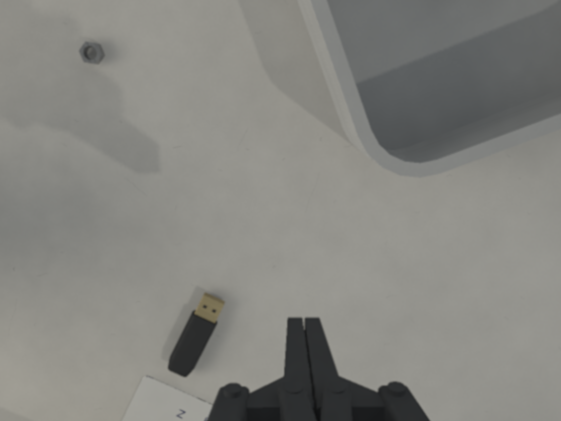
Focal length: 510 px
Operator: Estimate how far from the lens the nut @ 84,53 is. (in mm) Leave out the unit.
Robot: 241
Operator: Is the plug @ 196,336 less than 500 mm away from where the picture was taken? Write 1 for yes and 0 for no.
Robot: 1
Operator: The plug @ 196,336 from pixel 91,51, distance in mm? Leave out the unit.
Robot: 153
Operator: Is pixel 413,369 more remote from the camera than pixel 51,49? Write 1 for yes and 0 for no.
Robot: 1
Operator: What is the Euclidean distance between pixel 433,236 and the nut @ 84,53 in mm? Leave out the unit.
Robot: 196
